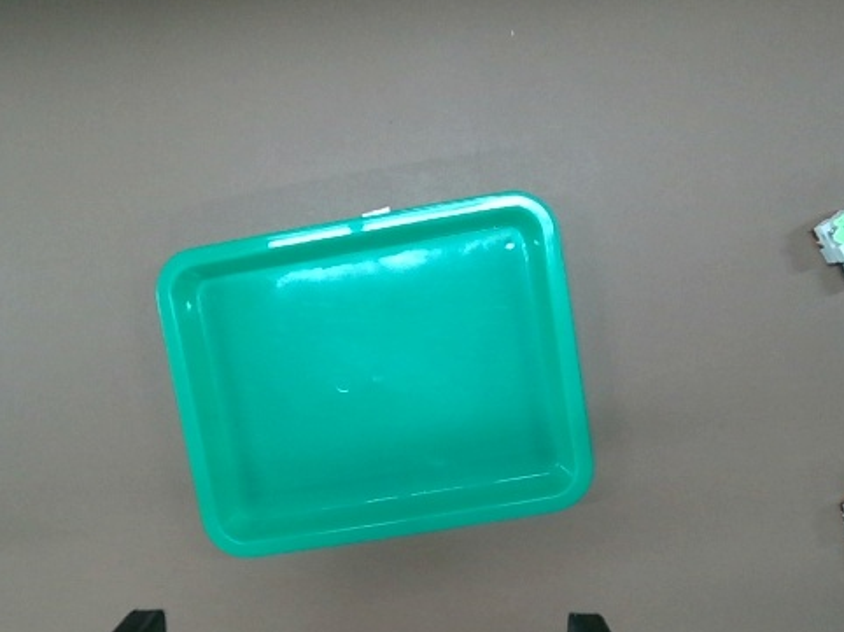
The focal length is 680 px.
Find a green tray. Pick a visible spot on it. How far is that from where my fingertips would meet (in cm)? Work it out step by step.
Where the fingertips would meet: pixel (369, 628), depth ≈ 16.4 cm
Green tray: pixel (372, 373), depth ≈ 58.9 cm
Ahead = object depth − fingertip depth = 58.9 − 16.4 = 42.5 cm
Right of the fingertips ≈ -2.4 cm
Down from the fingertips ≈ -6.0 cm
Total distance = √(ahead² + right² + down²) = √(42.5² + (-2.4)² + (-6.0)²) = 43.0 cm
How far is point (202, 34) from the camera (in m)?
0.558
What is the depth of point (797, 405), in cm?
58.0
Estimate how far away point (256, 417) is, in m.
0.596
